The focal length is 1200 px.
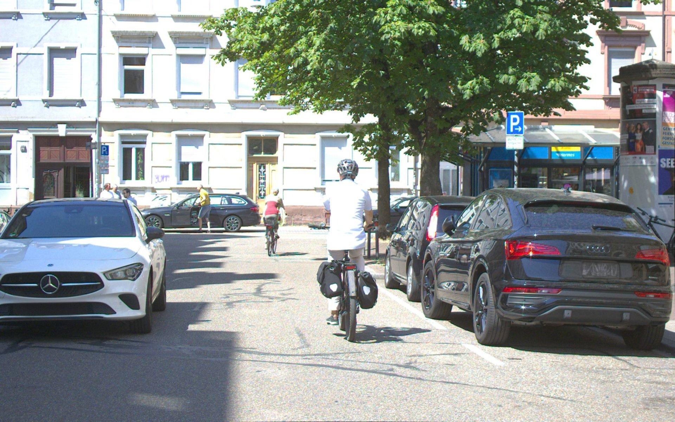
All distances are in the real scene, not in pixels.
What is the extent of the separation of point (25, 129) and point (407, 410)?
43772mm

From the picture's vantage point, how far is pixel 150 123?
5016 cm

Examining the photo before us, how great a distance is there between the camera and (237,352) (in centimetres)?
1115

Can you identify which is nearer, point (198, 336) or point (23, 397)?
point (23, 397)

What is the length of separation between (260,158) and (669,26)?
722 inches

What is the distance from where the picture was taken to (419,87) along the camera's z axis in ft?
73.7

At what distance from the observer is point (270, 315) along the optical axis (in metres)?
14.9

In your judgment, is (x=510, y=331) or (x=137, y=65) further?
(x=137, y=65)

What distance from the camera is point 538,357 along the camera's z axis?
38.0 feet

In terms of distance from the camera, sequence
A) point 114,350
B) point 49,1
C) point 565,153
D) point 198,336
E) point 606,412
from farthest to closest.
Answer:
point 49,1
point 565,153
point 198,336
point 114,350
point 606,412

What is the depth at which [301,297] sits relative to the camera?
1794cm

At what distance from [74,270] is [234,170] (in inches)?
1530

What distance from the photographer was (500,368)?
10.5 meters

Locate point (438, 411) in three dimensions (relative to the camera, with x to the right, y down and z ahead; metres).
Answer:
(0.72, 1.41, 8.38)

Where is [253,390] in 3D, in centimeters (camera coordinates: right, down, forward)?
(-61, 135, 895)

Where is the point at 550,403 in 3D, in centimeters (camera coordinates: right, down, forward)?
(158, 143, 882)

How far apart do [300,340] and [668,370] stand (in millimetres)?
3609

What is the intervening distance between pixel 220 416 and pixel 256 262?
739 inches

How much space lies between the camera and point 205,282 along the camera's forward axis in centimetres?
2096

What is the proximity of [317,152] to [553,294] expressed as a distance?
129 feet

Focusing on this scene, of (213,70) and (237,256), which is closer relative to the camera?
(237,256)

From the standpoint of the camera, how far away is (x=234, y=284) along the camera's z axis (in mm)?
20131

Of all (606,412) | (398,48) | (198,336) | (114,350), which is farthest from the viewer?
(398,48)
